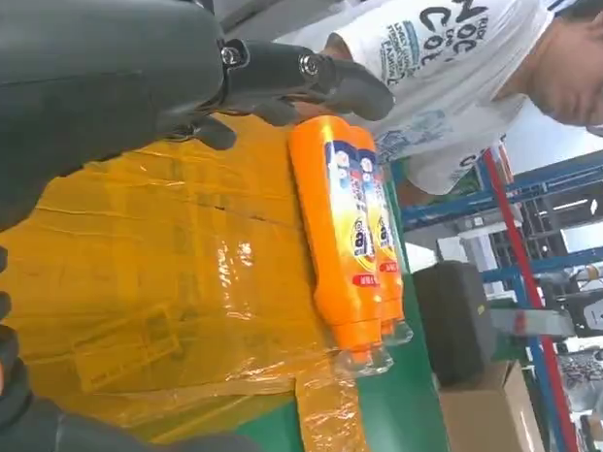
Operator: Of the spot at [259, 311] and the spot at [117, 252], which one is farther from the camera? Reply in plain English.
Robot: The spot at [259, 311] is the farther one.
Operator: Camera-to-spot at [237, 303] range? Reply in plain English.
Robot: The depth is 36.5 cm.
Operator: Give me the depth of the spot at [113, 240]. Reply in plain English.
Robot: Maybe 27.6 cm.
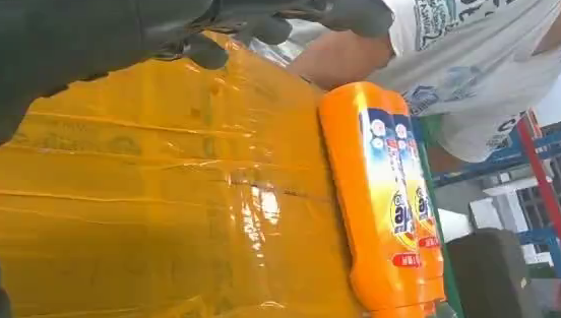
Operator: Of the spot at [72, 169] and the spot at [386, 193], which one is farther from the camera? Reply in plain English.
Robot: The spot at [386, 193] is the farther one.
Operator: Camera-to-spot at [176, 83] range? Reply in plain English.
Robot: The depth is 33.5 cm.
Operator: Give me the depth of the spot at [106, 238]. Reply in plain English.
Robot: Maybe 24.9 cm.
